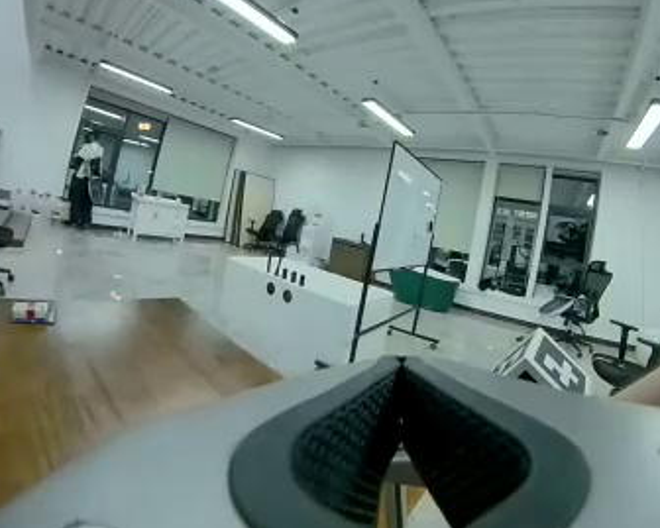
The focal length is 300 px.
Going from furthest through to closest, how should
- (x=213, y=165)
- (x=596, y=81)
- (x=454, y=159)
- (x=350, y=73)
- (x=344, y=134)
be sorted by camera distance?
(x=213, y=165) > (x=344, y=134) > (x=454, y=159) > (x=350, y=73) > (x=596, y=81)

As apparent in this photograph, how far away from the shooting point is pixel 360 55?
269.9cm

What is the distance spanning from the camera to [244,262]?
2.836 m

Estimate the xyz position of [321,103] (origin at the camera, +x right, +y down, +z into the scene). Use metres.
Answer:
(-0.202, -2.320, 3.945)

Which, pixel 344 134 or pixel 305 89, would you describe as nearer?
pixel 305 89

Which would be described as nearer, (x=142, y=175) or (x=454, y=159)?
(x=454, y=159)

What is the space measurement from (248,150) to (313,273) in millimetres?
3972

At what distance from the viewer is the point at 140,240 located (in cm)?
516.5

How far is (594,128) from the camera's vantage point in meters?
2.437

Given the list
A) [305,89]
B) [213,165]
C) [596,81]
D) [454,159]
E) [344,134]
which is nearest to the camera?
[596,81]

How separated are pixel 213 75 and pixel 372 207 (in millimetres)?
3339

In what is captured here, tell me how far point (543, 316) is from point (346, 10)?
4.600m

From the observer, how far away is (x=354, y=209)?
200.60 inches

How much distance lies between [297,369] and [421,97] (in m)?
3.447

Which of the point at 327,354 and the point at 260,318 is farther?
the point at 260,318

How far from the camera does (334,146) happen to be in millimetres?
5361

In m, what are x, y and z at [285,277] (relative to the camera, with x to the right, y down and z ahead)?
(-0.360, 0.113, 2.465)

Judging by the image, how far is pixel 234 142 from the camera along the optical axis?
5.680m

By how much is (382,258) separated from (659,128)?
3.540 meters

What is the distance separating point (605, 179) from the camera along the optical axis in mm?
3040

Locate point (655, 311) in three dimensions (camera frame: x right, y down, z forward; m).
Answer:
(4.416, 0.901, 2.646)

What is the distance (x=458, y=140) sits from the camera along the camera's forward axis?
427.7 centimetres

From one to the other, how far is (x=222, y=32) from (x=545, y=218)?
4900 mm
